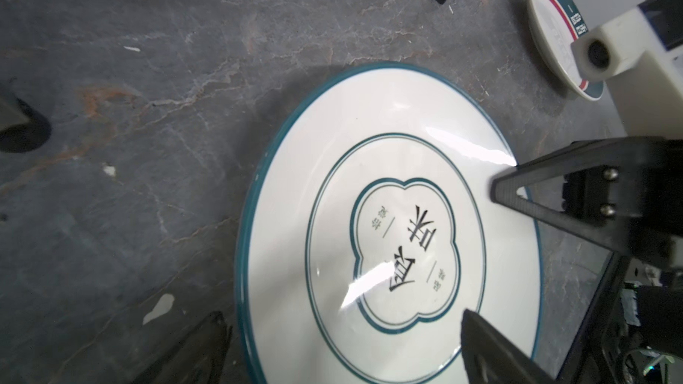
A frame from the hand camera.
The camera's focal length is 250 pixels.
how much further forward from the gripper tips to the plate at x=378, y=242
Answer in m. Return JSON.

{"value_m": 0.055}

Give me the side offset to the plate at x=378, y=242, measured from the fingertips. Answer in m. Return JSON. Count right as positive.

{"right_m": 0.021}

